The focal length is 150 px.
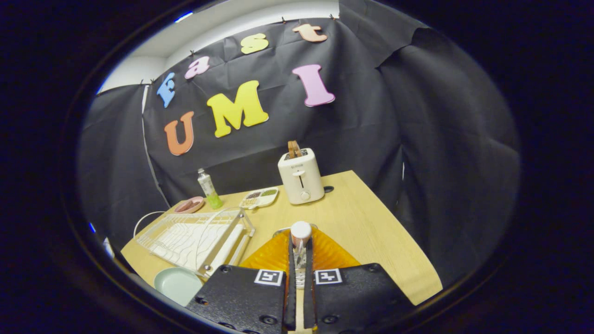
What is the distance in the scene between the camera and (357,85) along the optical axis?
58.3cm

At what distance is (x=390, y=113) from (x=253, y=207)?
2.625 ft

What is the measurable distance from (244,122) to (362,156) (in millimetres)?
612

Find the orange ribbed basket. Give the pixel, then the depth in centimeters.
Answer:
(332, 253), 9.3 centimeters

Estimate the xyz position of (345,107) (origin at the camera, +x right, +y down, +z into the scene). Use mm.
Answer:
(205, -341, 625)

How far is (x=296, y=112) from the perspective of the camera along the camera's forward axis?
2.116 feet

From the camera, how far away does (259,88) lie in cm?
61.6

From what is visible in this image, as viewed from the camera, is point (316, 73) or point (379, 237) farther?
point (316, 73)

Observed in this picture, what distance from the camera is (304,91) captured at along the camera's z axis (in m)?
0.61

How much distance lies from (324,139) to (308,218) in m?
0.44

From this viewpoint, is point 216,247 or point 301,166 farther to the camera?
point 301,166

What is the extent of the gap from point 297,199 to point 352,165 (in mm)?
392

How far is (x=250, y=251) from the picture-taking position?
27.0 cm

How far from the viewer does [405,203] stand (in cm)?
71.0

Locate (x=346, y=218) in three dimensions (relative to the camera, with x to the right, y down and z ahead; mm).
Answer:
(106, 126, 321)

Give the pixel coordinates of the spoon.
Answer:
(300, 255)

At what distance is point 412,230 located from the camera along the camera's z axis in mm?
606

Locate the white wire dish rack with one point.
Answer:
(195, 239)

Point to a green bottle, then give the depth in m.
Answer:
(209, 188), 0.543 m

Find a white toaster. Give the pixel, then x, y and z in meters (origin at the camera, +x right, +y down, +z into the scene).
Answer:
[300, 176], at (-0.001, 0.018, 0.416)

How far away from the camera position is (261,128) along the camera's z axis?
675 millimetres

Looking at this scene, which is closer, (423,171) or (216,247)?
(216,247)

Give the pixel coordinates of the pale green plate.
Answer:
(178, 284)
